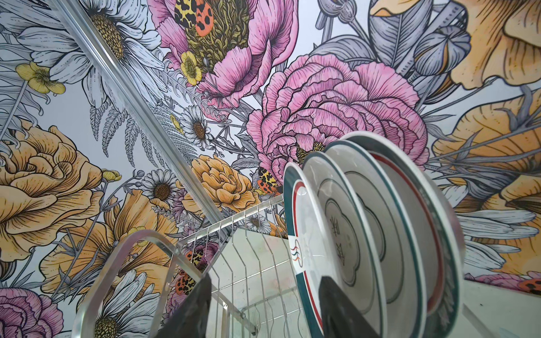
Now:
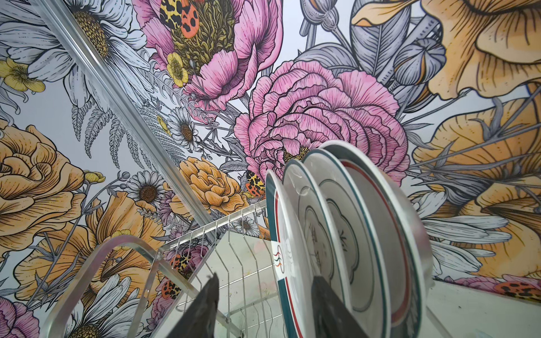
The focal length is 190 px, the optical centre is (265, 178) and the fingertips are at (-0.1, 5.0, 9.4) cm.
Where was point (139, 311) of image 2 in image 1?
[160, 304]
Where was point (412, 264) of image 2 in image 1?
[448, 252]
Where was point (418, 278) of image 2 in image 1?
[455, 267]
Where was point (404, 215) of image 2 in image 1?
[439, 203]
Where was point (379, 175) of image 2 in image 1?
[411, 165]
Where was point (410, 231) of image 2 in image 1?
[446, 219]
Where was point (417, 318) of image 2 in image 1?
[453, 306]
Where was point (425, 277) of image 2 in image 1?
[462, 267]
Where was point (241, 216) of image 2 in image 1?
[254, 212]
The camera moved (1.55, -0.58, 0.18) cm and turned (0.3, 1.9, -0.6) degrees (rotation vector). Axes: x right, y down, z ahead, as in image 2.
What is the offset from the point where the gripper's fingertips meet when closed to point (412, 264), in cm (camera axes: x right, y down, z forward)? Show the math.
Same point in image 1: (448, 252)
Lens distortion: small
With the camera's turn undone = (448, 252) rotated by (-0.3, -1.9, 0.6) degrees = (436, 253)
Disparity in x = 436 - 412 = 24 px
Pixels from centre = 436 - 265 = 171 px
Depth = (focal length · move right - pixels from centre · move ahead) / disparity = (190 · 1.55 - 171 · 0.18) / 24 = (294.5 - 30.78) / 24 = 263.72 / 24 = 11.0 cm
Right of the camera ≈ 8.6 cm
Down from the camera ≈ 4.6 cm
From the fingertips = (right, down, depth) - fingertips = (8.6, 4.6, 11.0) - (-0.1, 5.0, 9.4) = (8.7, -0.4, 1.6) cm
Between the fingers? no
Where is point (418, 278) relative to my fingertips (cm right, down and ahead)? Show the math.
Same point in image 1: (455, 267)
Lens distortion: small
With the camera's turn undone = (455, 267) rotated by (-0.3, -1.9, 0.6) degrees = (442, 267)
Disparity in x = 442 - 418 = 24 px
Pixels from centre = 442 - 265 = 177 px
Depth = (focal length · move right - pixels from centre · move ahead) / disparity = (190 · 1.55 - 177 · 0.18) / 24 = (294.5 - 31.86) / 24 = 262.64 / 24 = 10.9 cm
Right of the camera ≈ 8.8 cm
Down from the camera ≈ 5.4 cm
From the fingertips = (right, down, depth) - fingertips = (8.8, 5.4, 10.9) - (-0.1, 5.0, 9.4) = (8.9, 0.4, 1.5) cm
Between the fingers? no
